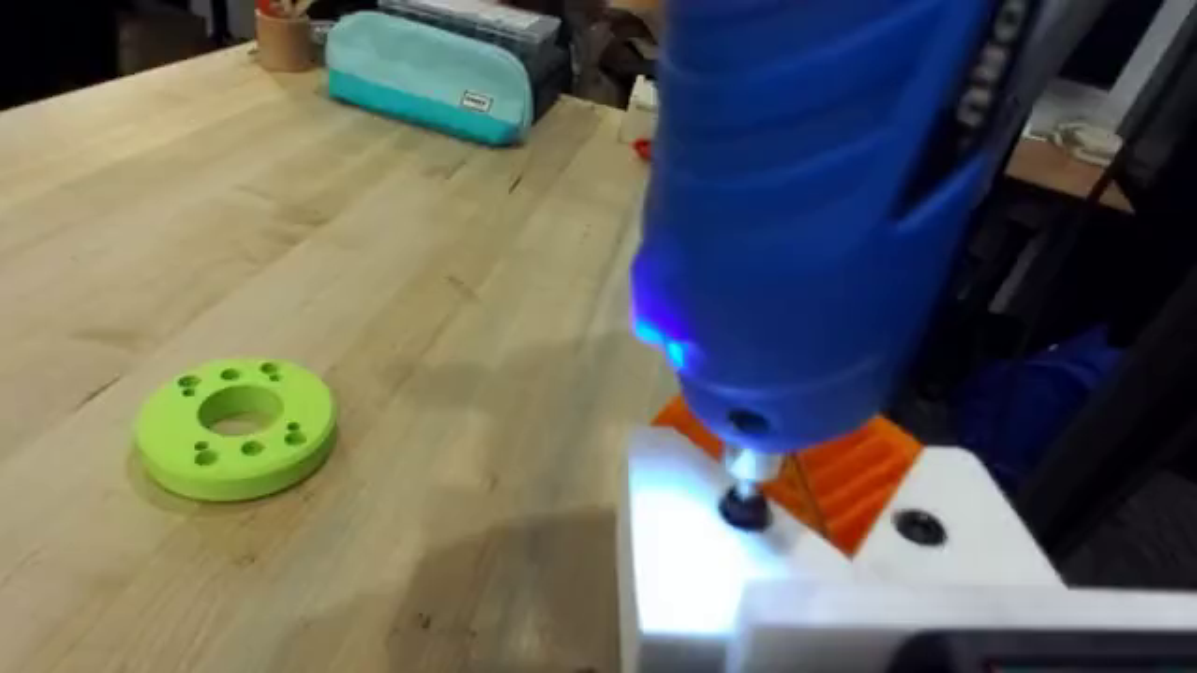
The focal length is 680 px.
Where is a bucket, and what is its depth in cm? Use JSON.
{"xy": [287, 36], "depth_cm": 74.3}
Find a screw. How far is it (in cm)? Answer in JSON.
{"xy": [747, 505], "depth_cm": 9.2}
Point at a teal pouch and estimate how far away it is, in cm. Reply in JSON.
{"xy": [436, 79], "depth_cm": 68.2}
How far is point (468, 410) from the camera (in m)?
0.390
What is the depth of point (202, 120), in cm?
61.8
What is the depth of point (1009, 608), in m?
0.071
